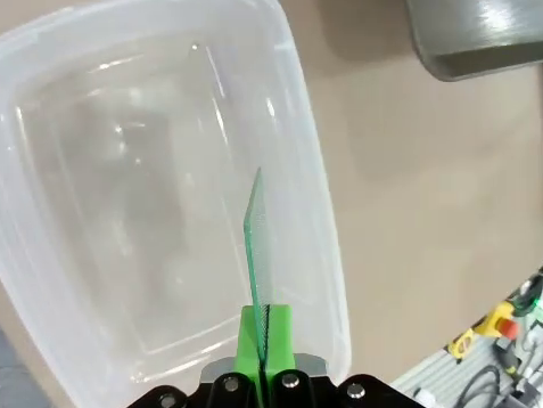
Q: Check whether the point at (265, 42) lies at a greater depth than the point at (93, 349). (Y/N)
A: N
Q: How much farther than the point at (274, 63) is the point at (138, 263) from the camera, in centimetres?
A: Roughly 8.0 centimetres
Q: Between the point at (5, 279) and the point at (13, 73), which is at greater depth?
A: The point at (13, 73)
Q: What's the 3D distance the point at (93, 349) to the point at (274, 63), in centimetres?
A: Roughly 28.7 centimetres
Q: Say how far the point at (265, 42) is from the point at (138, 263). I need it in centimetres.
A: Roughly 20.6 centimetres
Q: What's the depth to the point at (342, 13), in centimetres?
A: Roughly 35.7 centimetres
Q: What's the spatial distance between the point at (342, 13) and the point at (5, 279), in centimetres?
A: Roughly 35.1 centimetres
